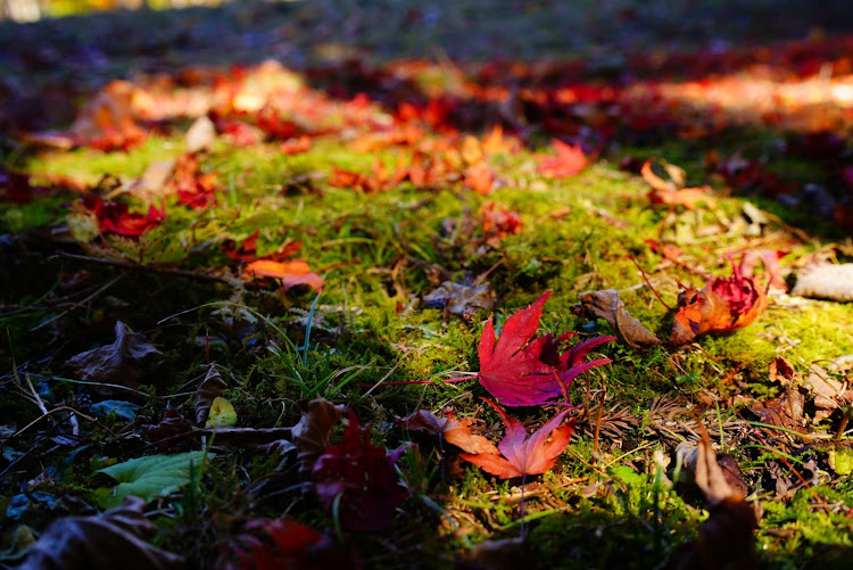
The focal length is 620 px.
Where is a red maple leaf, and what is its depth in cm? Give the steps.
Position in the image: (530, 360)
Edge pixels: (480, 362), (609, 358)
Size in pixels = sqrt((609 - 480)^2 + (362 - 358)^2) = 129 px
Real size: about 5.9 cm
Depth = focal length * real size / size in pixels = 620 * 5.9 / 129 = 28.4 cm
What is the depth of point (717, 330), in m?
0.331
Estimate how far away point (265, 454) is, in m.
0.272
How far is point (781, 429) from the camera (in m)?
0.284
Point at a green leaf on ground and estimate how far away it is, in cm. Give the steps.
Position in the image: (147, 477)
Edge pixels: (94, 494), (212, 455)
Size in pixels = sqrt((212 - 94)^2 + (494 - 455)^2) = 124 px
Real size: about 5.1 cm
Depth = focal length * real size / size in pixels = 620 * 5.1 / 124 = 25.5 cm
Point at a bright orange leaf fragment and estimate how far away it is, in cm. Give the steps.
Position in the image: (284, 273)
Edge pixels: (246, 266), (322, 279)
Size in pixels = sqrt((322 - 246)^2 + (279 - 266)^2) = 77 px
Real size: about 4.4 cm
Depth = focal length * real size / size in pixels = 620 * 4.4 / 77 = 35.4 cm
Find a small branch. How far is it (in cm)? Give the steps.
Position in the image: (152, 269)
Edge pixels: (59, 255), (241, 282)
Size in pixels = sqrt((241 - 59)^2 + (282 - 255)^2) = 184 px
Real size: about 10.9 cm
Depth = focal length * real size / size in pixels = 620 * 10.9 / 184 = 36.7 cm
